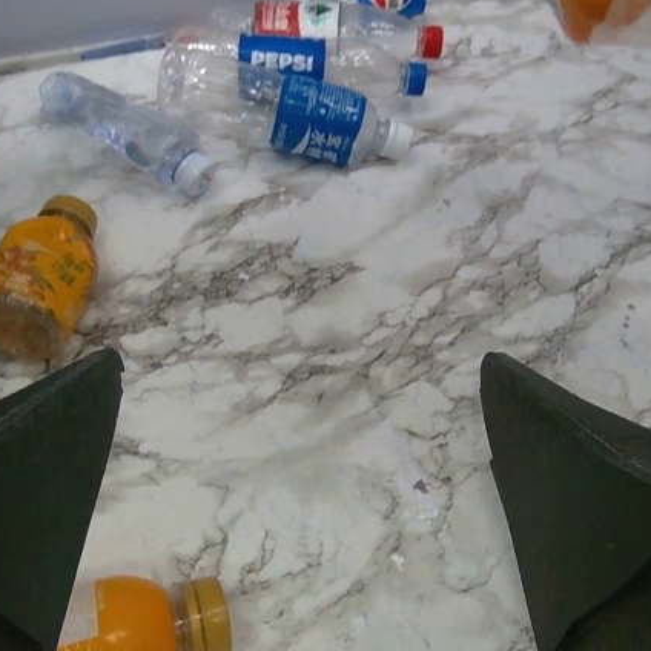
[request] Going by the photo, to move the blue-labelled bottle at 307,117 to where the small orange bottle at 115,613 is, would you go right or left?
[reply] Left.
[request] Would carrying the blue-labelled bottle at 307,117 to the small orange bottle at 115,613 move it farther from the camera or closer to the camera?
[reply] Closer.
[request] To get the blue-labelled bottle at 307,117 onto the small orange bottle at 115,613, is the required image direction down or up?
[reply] Down.
